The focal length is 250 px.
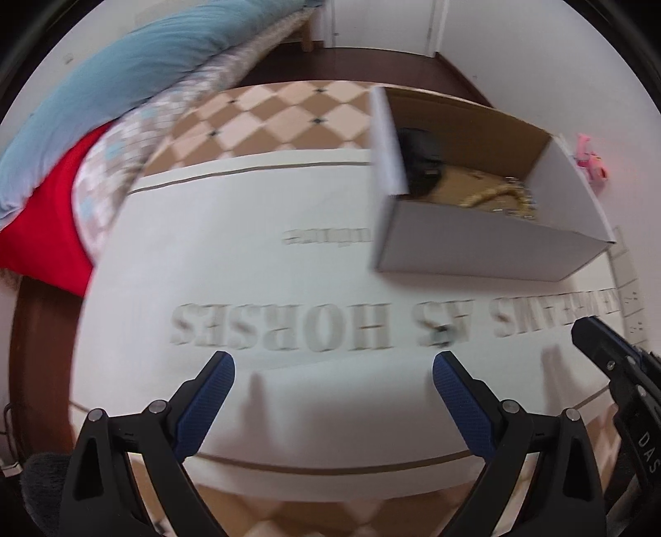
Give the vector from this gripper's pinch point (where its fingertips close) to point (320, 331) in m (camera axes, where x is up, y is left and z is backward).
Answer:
(0.005, 0.007, -0.017)

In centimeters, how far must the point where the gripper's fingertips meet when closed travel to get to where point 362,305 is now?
3.5

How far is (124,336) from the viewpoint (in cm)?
14.3

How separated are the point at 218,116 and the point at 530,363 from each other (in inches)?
16.03

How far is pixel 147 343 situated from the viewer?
5.60 inches

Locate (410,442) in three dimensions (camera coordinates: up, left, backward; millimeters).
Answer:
(-93, -45, -120)

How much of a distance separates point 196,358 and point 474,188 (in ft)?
0.838

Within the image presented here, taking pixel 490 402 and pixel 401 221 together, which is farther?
pixel 401 221

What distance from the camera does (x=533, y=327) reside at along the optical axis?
0.142 meters

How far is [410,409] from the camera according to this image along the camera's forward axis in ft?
0.420

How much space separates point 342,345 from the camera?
0.144m

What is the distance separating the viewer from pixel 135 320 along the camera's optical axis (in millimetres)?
148

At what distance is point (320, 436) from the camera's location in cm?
12.3

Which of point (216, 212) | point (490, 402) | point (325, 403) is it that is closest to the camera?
point (490, 402)

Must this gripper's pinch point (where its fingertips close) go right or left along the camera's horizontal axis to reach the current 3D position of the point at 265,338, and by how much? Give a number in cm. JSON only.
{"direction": "left", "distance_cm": 4.0}

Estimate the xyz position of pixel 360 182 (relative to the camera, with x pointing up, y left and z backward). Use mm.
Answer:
(79, -23, -192)

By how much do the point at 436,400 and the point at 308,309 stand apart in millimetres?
96

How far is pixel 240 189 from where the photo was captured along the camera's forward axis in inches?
7.57

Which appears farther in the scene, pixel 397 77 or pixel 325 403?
pixel 397 77

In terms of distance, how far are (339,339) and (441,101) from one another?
186 mm

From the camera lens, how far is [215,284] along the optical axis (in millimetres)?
159

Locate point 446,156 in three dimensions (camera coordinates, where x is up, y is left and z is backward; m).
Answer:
(0.111, -0.102, -0.191)

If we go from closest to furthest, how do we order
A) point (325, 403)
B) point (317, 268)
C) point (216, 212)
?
point (325, 403), point (317, 268), point (216, 212)

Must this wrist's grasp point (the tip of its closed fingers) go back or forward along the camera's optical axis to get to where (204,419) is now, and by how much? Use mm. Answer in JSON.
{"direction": "back", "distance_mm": 54}

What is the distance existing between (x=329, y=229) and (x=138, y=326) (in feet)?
0.532

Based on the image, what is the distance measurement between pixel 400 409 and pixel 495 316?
0.091 metres
